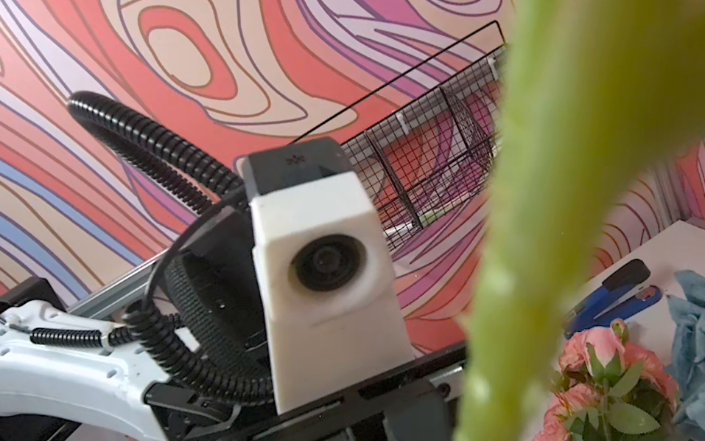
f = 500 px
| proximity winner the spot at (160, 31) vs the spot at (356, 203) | the spot at (356, 203) |
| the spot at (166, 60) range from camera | 69.7 cm |
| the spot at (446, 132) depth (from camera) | 72.5 cm |
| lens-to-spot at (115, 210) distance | 74.2 cm |
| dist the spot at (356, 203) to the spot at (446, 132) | 60.3 cm |
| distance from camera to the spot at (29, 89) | 69.6 cm |
